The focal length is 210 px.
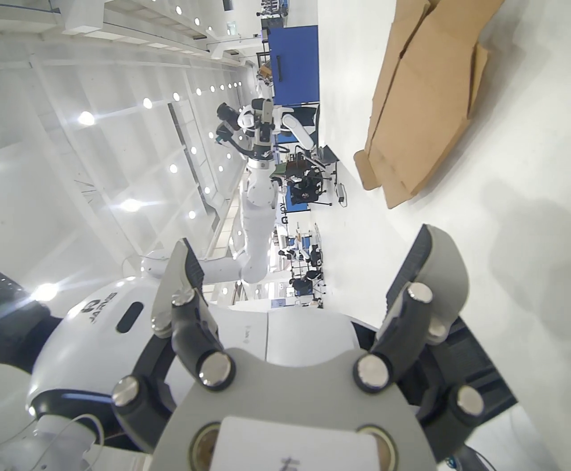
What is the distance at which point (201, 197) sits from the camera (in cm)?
644.9

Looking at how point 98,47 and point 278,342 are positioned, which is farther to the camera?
point 98,47

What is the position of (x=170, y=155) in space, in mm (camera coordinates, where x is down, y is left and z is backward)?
(-1881, 3257, -5476)

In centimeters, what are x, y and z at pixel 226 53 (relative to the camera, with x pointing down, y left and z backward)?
(-517.3, 202.5, -612.2)

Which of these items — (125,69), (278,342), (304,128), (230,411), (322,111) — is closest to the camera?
(230,411)

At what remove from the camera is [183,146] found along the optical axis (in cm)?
583.5

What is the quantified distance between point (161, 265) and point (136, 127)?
5702mm

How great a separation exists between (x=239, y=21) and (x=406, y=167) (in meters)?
7.77

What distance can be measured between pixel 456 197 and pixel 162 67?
7519 mm

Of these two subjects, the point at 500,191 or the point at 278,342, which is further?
the point at 278,342

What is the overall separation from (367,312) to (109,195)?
16.847 ft

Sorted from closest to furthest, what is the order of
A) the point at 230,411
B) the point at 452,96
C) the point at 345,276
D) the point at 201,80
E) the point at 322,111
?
the point at 230,411 < the point at 452,96 < the point at 322,111 < the point at 345,276 < the point at 201,80

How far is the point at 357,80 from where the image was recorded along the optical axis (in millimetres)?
338

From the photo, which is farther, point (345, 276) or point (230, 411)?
point (345, 276)

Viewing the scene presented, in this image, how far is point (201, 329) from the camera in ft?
0.24

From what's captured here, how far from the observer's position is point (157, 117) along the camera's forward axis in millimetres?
5181

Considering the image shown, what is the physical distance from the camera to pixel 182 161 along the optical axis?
5.82 meters

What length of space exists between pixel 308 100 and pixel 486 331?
5.242 ft

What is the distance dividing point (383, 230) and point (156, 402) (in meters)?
1.84

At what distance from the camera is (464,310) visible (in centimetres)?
17.0

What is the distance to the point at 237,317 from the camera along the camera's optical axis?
479 millimetres

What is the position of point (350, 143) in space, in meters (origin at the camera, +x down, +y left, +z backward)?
(-0.158, -0.109, -0.408)

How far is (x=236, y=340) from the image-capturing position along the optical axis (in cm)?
42.2
